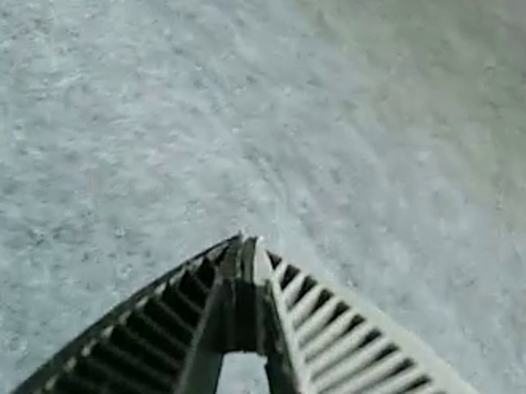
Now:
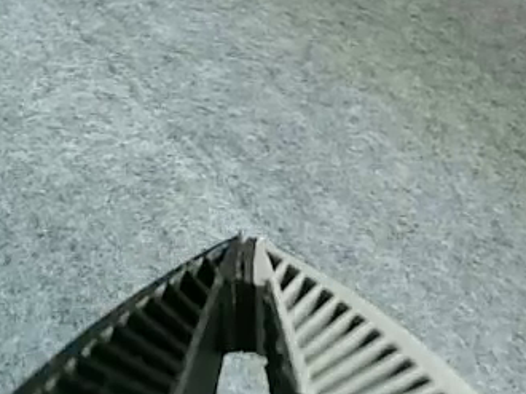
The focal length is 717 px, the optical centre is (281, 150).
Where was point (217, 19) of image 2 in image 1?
[300, 47]
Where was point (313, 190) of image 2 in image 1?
[378, 230]
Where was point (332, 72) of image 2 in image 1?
[404, 114]
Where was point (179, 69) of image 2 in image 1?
[260, 91]
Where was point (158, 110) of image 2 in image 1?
[237, 129]
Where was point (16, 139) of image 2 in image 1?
[103, 140]
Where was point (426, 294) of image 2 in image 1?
[479, 350]
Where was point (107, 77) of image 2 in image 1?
[192, 90]
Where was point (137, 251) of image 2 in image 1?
hidden
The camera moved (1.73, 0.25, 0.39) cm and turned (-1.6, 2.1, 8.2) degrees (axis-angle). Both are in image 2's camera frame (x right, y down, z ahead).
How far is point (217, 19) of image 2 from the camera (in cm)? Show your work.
In image 1: (300, 47)
Lens distortion: small
With the camera's turn undone = (300, 47) rotated by (1.6, -2.1, -8.2) degrees = (257, 27)
Parallax in x = 257 - 217 = 40 px
Pixels from centre = 257 - 281 = -24 px
Depth = (focal length · move right - pixels from centre · move ahead) / parallax = (717 · 1.73 - (-24) · 0.39) / 40 = (1240.41 - (-9.36)) / 40 = 1249.77 / 40 = 31.2 cm
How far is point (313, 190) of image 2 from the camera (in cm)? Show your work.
In image 1: (378, 230)
Lens distortion: small
With the camera's turn undone = (378, 230) rotated by (1.6, -2.1, -8.2) degrees = (360, 197)
Parallax in x = 360 - 313 = 47 px
Pixels from centre = 360 - 281 = 79 px
Depth = (focal length · move right - pixels from centre · move ahead) / parallax = (717 · 1.73 - 79 · 0.39) / 47 = (1240.41 - 30.81) / 47 = 1209.6 / 47 = 25.7 cm
